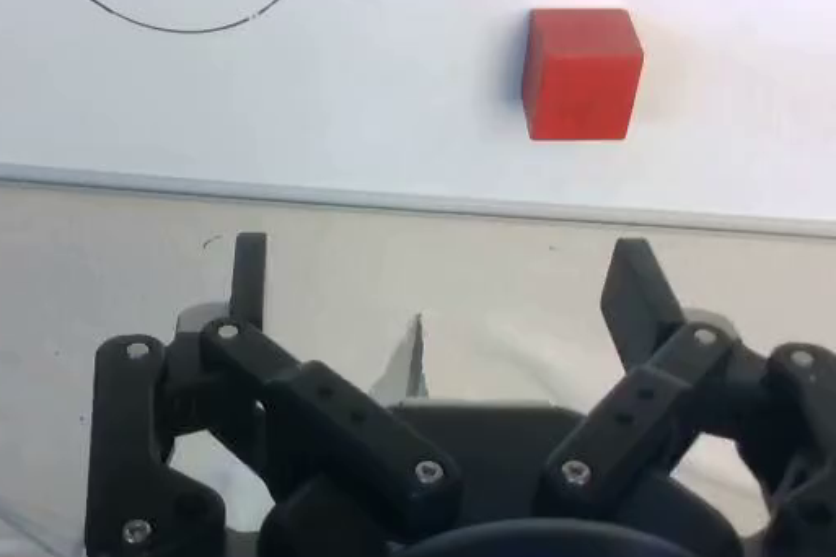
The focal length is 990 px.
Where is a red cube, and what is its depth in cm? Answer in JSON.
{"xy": [580, 74], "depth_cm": 49.5}
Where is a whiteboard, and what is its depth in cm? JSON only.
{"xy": [281, 96], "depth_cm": 56.7}
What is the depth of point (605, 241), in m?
0.645
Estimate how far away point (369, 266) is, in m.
0.665
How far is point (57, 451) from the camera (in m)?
0.825
